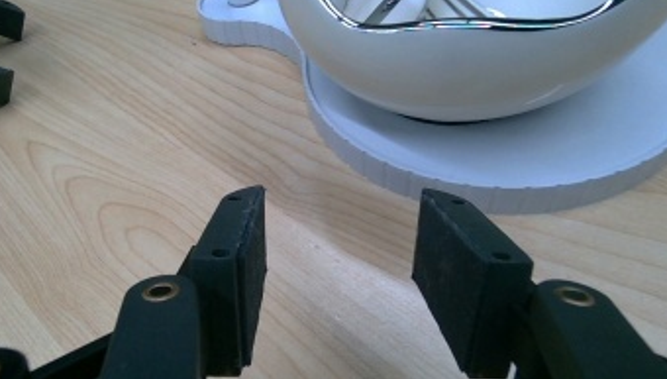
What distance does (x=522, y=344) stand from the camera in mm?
74

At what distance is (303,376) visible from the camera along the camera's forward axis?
0.428ft

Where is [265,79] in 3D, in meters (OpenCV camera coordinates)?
(-0.036, -0.058, 0.226)

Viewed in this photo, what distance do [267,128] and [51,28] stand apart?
0.685 ft

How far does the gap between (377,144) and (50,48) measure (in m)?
0.24

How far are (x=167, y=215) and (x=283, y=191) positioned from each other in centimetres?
5.0

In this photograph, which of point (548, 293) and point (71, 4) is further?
point (71, 4)

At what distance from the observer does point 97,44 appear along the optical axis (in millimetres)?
271

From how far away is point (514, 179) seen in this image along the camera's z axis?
0.15 metres

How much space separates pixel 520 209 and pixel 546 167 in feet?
0.05

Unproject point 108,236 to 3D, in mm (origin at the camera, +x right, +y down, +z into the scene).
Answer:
(-94, 20, 172)

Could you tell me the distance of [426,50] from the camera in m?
0.12

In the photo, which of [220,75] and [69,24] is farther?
[69,24]

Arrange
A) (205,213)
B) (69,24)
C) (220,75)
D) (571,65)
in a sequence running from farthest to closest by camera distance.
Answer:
1. (69,24)
2. (220,75)
3. (205,213)
4. (571,65)

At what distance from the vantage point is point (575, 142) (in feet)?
0.53

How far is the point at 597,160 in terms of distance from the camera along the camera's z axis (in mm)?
154

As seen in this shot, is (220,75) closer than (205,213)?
No

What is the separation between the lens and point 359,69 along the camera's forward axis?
0.441 feet

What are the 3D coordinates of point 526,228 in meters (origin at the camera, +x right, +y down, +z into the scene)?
(0.068, 0.014, 0.155)

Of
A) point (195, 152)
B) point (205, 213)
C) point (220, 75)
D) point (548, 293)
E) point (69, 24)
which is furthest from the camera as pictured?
point (69, 24)

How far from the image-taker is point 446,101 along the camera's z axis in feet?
0.44

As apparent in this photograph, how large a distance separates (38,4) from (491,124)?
345 mm

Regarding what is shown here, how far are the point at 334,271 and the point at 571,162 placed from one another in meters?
0.09
